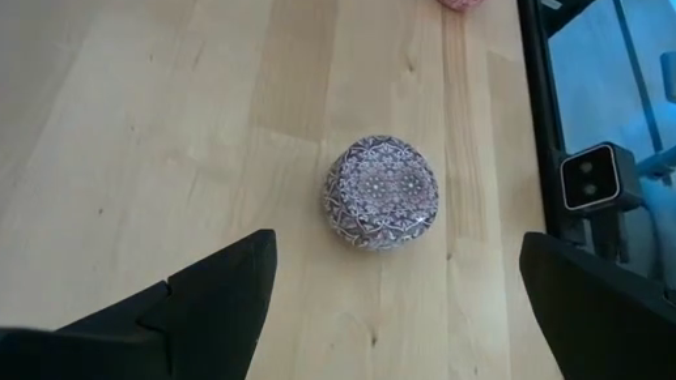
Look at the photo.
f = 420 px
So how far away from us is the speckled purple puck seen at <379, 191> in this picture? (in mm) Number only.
231
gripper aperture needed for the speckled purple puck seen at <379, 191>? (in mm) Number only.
67
